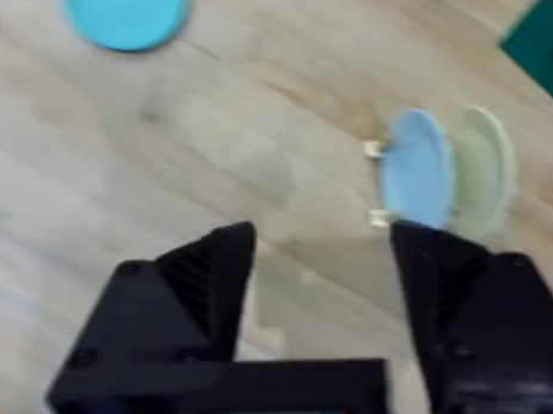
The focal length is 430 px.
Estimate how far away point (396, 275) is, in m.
0.431
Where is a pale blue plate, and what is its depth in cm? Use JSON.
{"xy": [127, 20], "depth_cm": 41.6}
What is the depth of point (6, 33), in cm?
40.6
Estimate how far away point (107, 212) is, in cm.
40.5
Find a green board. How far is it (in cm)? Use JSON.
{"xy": [542, 43], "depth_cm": 47.0}
